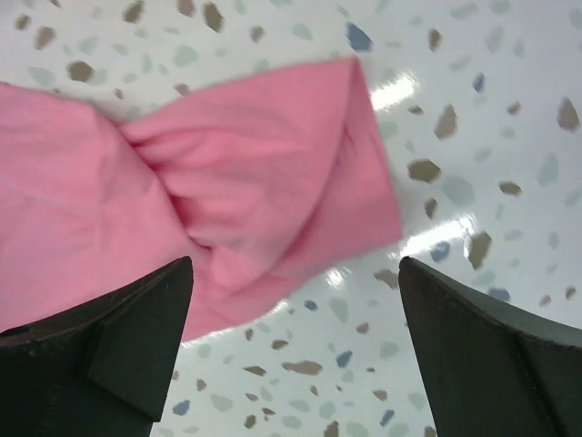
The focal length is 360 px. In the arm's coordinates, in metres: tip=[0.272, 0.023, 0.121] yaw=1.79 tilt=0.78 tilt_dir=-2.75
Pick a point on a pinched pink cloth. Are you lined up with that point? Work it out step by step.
Pinched pink cloth: at (257, 177)
Going straight down, the gripper lands at: (321, 234)
Error right in the picture ≈ -0.040 m
Error up in the picture ≈ 0.039 m
Picture right, in the arm's axes = (cos(yaw), sin(yaw)) = (cos(1.79), sin(1.79)) = (-0.217, 0.976)
Picture up, in the arm's axes = (-sin(yaw), cos(yaw)) = (-0.976, -0.217)
Move = error right * picture right + error up * picture up = -0.040 * (-0.217, 0.976) + 0.039 * (-0.976, -0.217) = (-0.029, -0.048) m
New position = tip + move = (0.272, 0.023) + (-0.029, -0.048) = (0.243, -0.025) m
Distance to move = sqrt((-0.029)^2 + (-0.048)^2) = 0.056 m
Lined up (within 0.02 m)? 0.056 >= 0.02, so no
